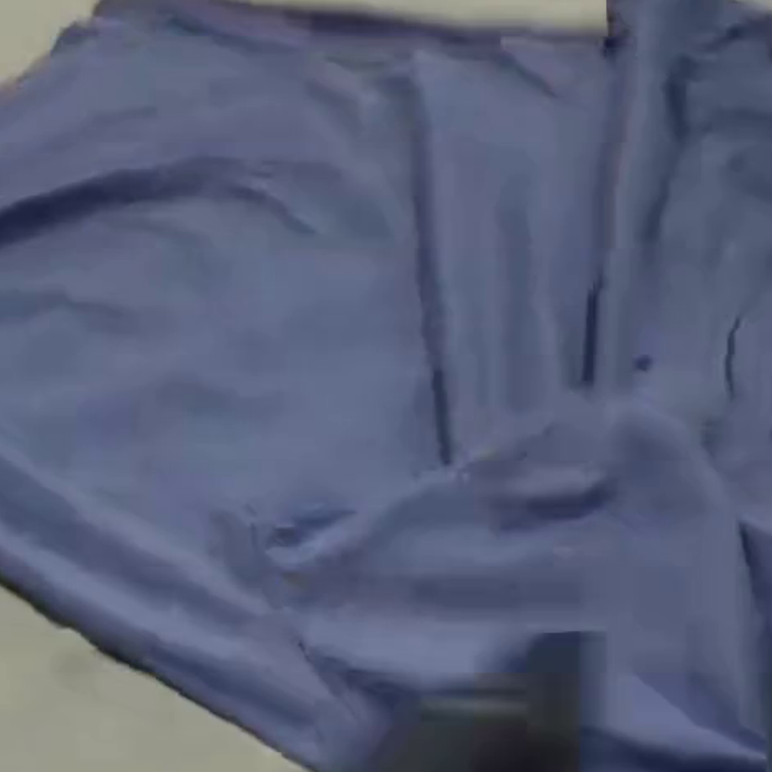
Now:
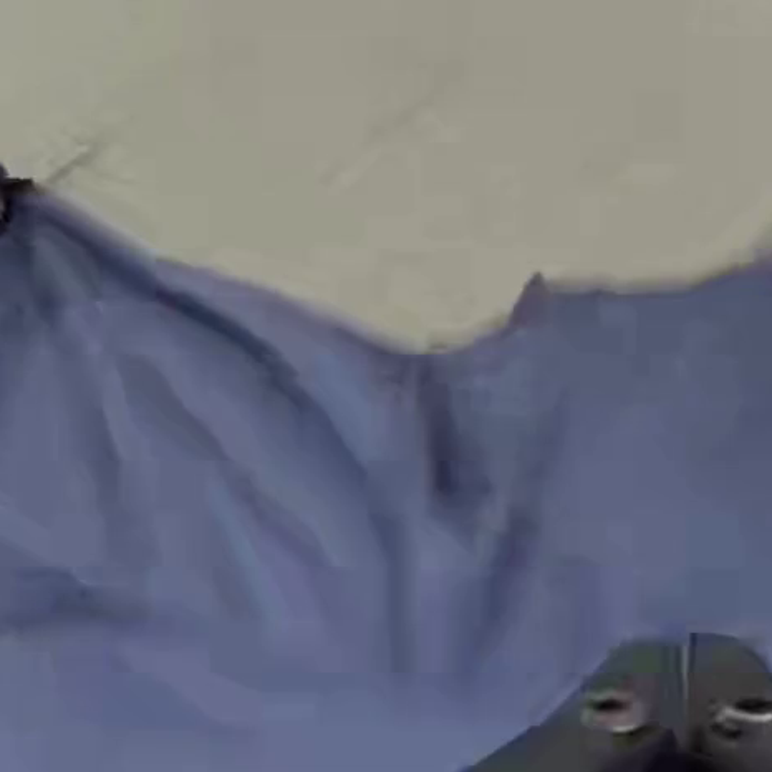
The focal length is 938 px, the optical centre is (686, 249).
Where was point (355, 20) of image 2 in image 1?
out of view
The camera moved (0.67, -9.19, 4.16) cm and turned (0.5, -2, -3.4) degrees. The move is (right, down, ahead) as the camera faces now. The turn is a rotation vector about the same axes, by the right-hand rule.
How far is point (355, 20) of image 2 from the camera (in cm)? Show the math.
In image 1: out of view, so can't triangulate
Depth by eye ≈ 73.4 cm
